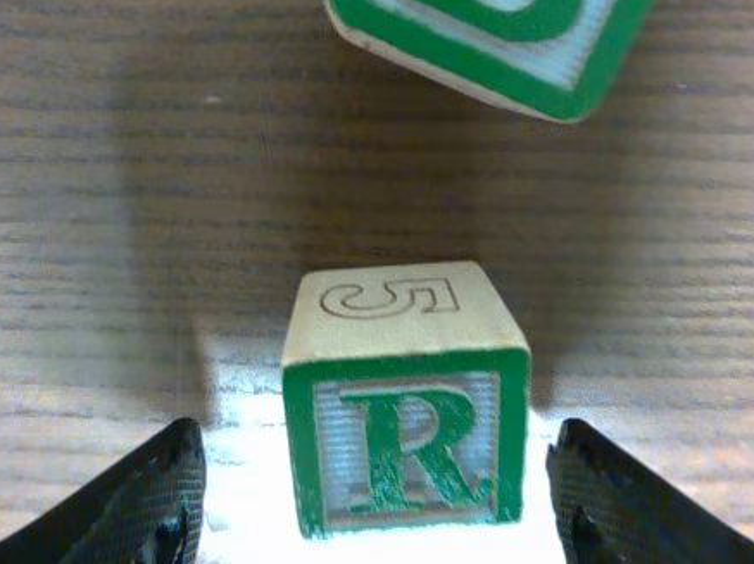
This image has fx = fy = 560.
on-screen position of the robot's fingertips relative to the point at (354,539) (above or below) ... above
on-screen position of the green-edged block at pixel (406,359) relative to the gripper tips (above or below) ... above
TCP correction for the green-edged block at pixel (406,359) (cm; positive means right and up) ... (0, 3)
